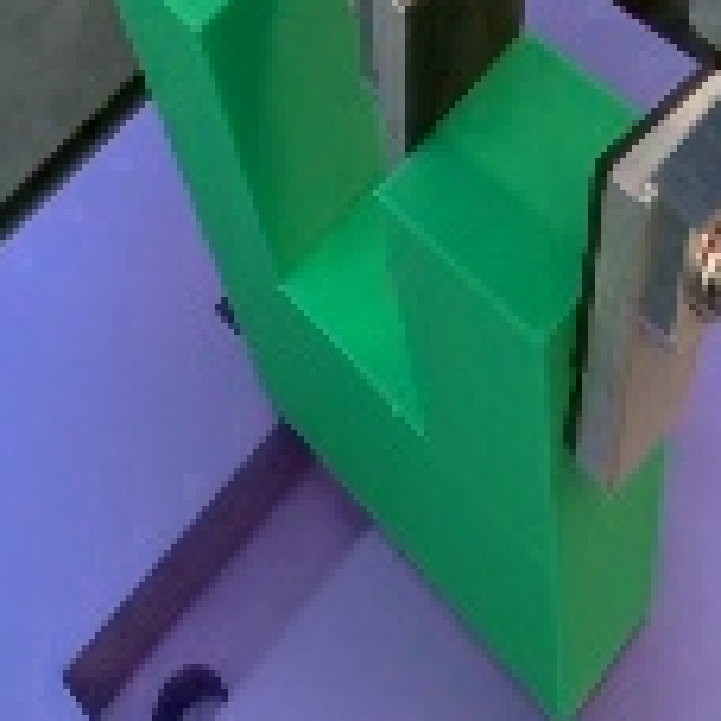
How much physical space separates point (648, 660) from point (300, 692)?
7.6 cm

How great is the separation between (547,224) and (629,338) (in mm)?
18

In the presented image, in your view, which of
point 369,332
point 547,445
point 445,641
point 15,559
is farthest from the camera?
point 15,559

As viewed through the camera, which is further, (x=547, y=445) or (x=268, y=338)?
(x=268, y=338)

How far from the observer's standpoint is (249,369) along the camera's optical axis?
0.261m

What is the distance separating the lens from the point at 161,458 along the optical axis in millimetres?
254

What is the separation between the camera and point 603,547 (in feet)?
0.542

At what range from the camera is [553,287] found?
0.411 ft

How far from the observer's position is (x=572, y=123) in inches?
5.37

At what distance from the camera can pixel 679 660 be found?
202 millimetres

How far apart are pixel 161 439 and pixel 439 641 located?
85 millimetres

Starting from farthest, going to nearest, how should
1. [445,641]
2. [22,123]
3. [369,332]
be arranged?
[22,123], [445,641], [369,332]

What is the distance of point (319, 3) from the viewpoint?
0.574ft

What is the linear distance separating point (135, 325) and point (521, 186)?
16.4 cm

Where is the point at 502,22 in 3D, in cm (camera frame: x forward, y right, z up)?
(14.4, 2.1, 3.6)

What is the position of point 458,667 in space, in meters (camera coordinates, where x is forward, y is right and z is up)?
(0.212, 0.021, -0.050)

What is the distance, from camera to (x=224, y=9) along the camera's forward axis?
0.164 meters

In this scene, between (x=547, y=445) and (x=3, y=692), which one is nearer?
(x=547, y=445)

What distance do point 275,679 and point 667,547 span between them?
91 millimetres

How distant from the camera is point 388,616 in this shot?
22.1 cm

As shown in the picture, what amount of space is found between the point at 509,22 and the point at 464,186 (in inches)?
0.88

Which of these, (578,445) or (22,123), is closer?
(578,445)

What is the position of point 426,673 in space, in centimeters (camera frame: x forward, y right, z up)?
(21.3, 1.5, -5.1)
